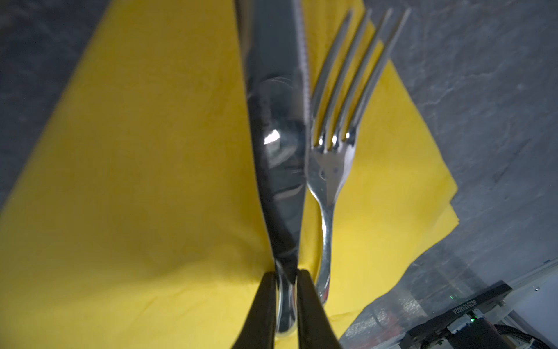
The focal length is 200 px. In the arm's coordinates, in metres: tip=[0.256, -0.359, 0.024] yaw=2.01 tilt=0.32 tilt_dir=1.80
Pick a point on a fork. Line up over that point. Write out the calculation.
Fork: pixel (332, 157)
Where the gripper would land: (275, 271)
Offset right in the image ≈ 0.022 m
Offset up in the image ≈ 0.058 m
Image right, in the arm's axes = (cos(yaw), sin(yaw)) = (cos(2.01), sin(2.01)) = (-0.425, 0.905)
Image up, in the arm's axes = (-sin(yaw), cos(yaw)) = (-0.905, -0.425)
Move = offset right * image right + offset up * image up = 0.022 * (-0.425, 0.905) + 0.058 * (-0.905, -0.425) = (-0.062, -0.005) m
Goal = tip + move = (0.256, -0.359) + (-0.062, -0.005) = (0.194, -0.364) m
Length of the move = sqrt((-0.062)^2 + (-0.005)^2) = 0.062 m
Lined up already (within 0.02 m)? 0.062 >= 0.02, so no
